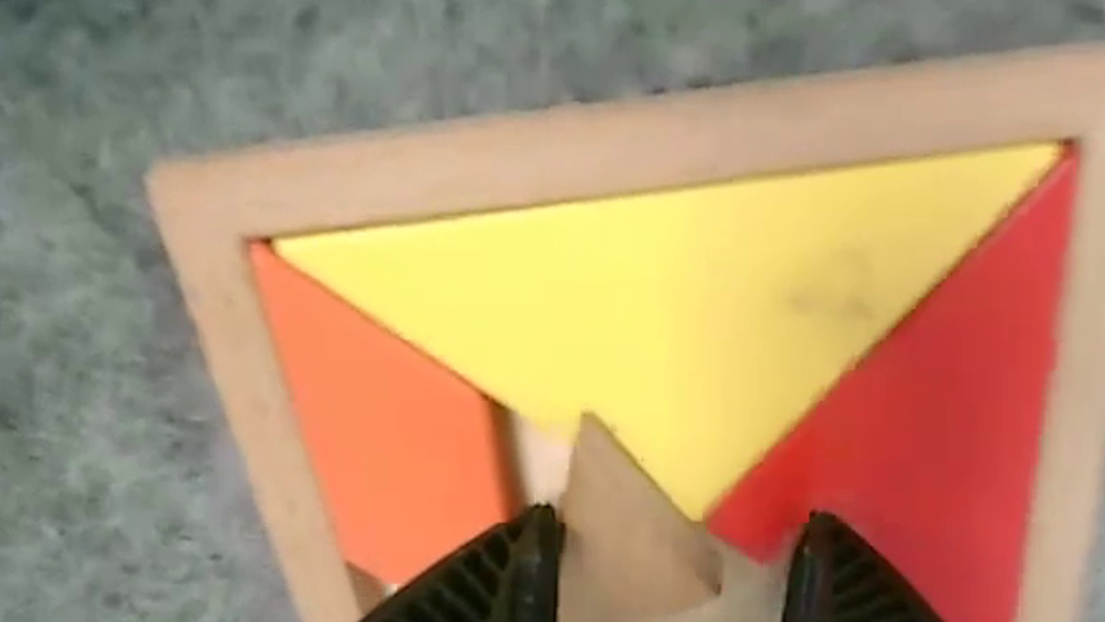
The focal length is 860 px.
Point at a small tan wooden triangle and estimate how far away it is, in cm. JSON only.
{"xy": [638, 563], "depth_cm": 12.6}
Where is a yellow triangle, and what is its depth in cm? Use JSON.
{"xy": [689, 315], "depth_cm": 11.7}
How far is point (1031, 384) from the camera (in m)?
0.123
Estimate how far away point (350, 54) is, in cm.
11.0
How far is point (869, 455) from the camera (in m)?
0.128
